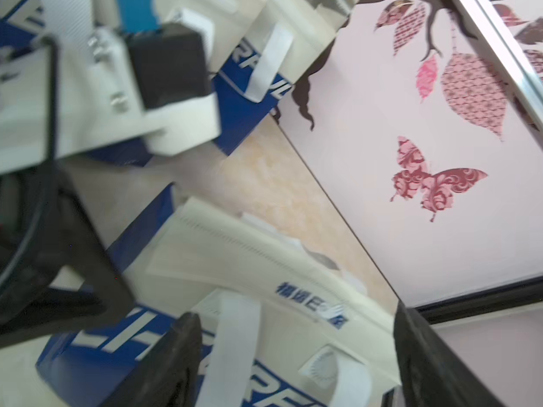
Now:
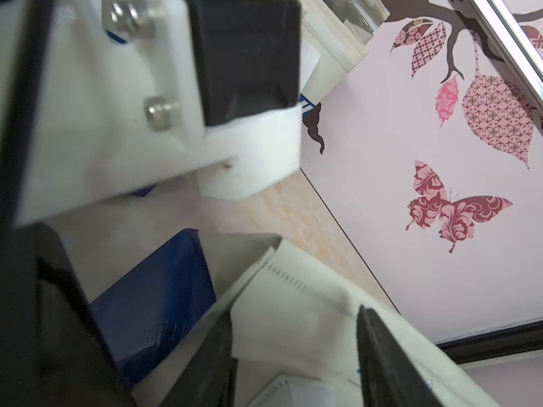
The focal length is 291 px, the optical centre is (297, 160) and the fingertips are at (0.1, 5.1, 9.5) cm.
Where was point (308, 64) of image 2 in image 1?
[280, 46]
